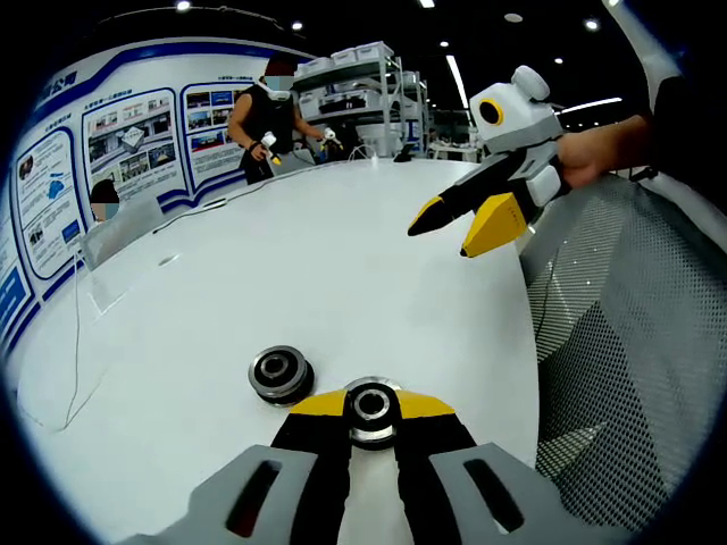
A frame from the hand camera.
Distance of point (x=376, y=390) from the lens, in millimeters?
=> About 125 millimeters
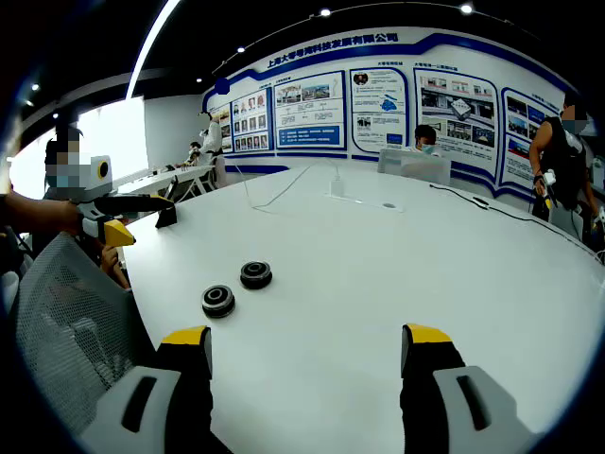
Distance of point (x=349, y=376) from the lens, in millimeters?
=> About 141 millimeters
